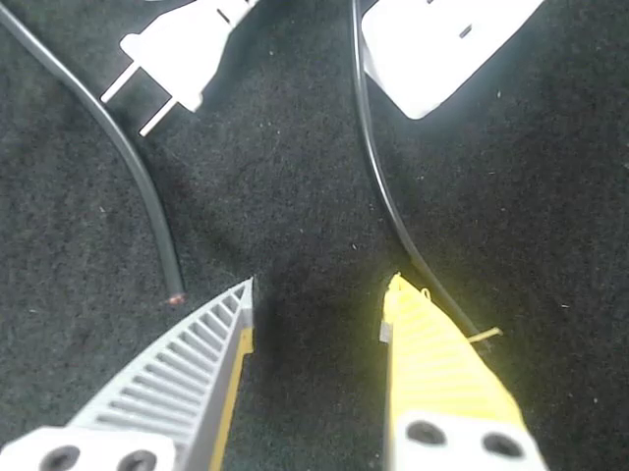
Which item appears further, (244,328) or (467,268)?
(467,268)

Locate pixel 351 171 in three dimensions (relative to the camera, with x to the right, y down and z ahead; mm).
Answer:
(14, -17, 131)

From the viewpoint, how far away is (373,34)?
0.119 metres

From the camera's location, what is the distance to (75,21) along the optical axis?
0.420ft

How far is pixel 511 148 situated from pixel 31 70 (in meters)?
0.141

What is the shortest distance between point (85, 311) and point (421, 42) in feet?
0.390

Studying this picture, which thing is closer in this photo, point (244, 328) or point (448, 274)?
point (244, 328)

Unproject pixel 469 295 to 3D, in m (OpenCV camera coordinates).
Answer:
(0.049, 0.020, 0.133)

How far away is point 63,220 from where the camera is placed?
12.8cm

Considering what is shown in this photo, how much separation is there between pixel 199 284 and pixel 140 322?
0.066 feet

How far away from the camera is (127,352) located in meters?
0.129

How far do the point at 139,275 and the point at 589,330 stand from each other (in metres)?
0.134

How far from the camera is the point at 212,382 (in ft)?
0.278

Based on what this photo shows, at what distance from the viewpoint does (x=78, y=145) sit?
5.04 inches

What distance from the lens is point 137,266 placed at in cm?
12.9

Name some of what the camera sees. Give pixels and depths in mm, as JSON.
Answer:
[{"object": "socket block", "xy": [441, 35], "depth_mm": 117}, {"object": "plug", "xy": [183, 49], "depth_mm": 112}]

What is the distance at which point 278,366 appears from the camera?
0.131 m
